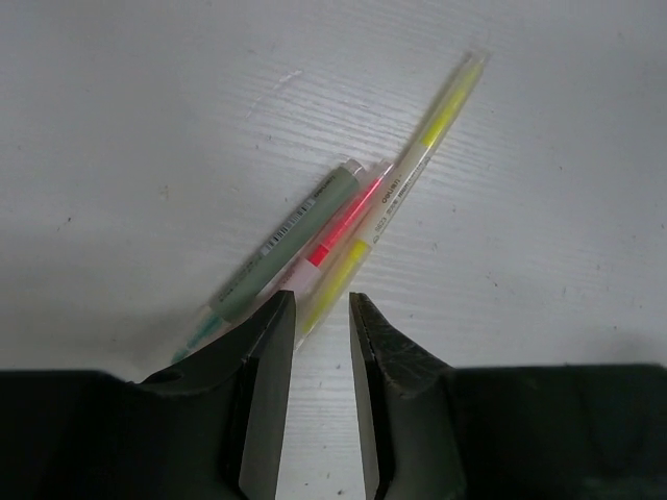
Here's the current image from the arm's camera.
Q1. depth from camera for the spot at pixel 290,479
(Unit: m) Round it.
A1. 0.18 metres.

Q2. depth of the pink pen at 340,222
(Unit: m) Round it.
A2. 0.17 metres.

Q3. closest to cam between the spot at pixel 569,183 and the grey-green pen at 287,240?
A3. The grey-green pen at 287,240.

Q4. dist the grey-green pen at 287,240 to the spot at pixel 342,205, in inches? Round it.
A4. 1 inch.

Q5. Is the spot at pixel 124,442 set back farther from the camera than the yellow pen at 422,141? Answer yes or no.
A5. No.

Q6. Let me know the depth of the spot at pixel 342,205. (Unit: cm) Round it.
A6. 17 centimetres.

